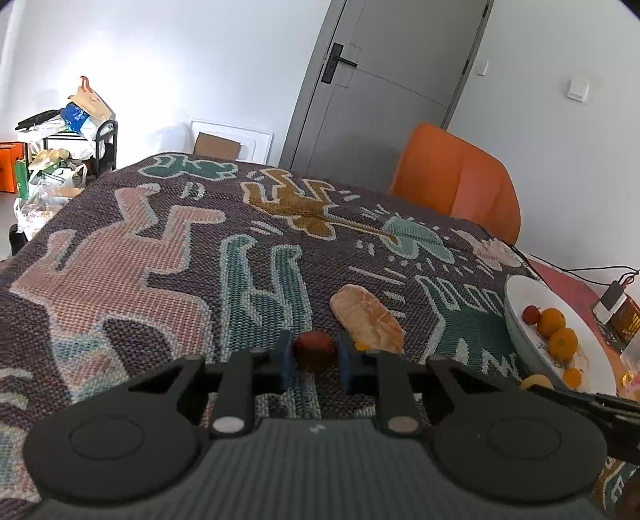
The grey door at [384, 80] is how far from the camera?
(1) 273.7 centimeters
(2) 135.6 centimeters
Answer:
(2)
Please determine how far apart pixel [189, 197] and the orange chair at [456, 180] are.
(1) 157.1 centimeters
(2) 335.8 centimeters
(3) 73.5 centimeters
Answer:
(3)
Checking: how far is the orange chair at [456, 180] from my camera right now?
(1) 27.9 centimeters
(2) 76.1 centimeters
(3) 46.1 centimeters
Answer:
(2)
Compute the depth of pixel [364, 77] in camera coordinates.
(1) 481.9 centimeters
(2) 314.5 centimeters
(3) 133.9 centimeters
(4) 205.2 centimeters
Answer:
(3)
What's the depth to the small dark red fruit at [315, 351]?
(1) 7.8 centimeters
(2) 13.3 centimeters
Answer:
(2)
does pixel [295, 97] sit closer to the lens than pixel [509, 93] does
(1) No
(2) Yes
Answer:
(1)
